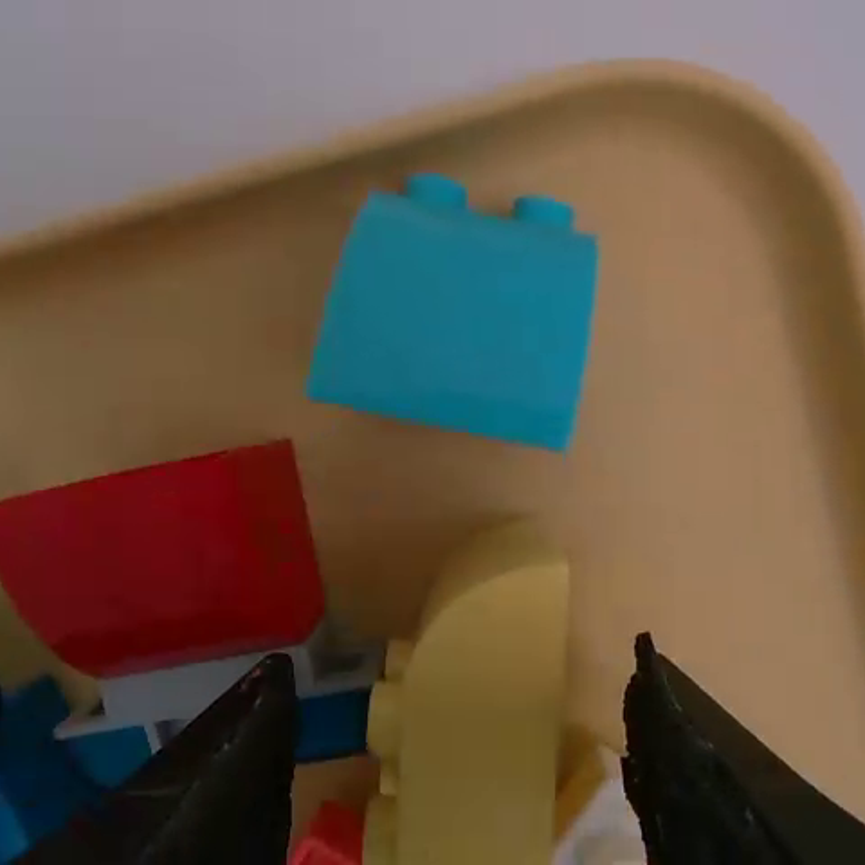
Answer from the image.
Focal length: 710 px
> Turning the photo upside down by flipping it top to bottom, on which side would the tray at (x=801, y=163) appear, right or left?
Right
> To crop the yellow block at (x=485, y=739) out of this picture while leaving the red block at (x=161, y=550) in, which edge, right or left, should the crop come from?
Right
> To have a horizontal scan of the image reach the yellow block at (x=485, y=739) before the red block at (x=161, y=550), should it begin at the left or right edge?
Right
